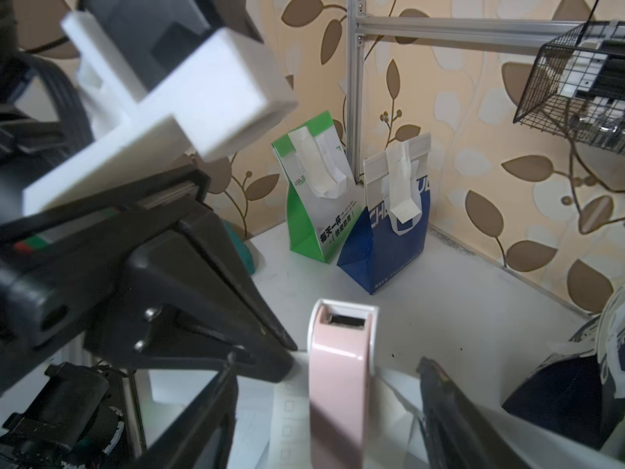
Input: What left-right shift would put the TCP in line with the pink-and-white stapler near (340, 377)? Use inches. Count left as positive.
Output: -0.2
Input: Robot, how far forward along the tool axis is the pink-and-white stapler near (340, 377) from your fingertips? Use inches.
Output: 0.2
